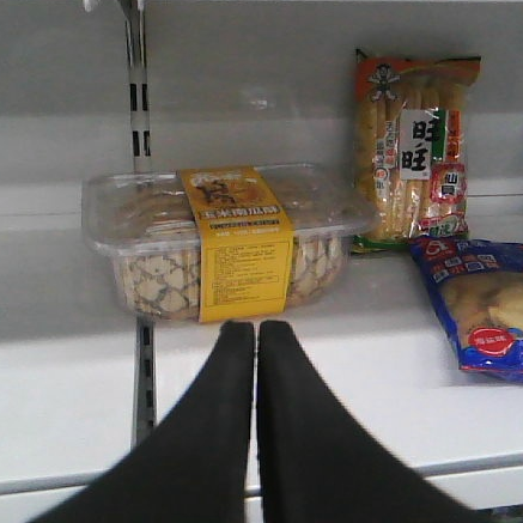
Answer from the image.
Query: Can the hand, opened 20 cm, get around the yellow label at (245, 226)? (yes/no)
Result: Yes
Query: Determine whether the biscuit tub at (154, 250) or the snack bag at (409, 101) is closer to the camera. Answer in a sentence.
Result: The biscuit tub is the nearer one.
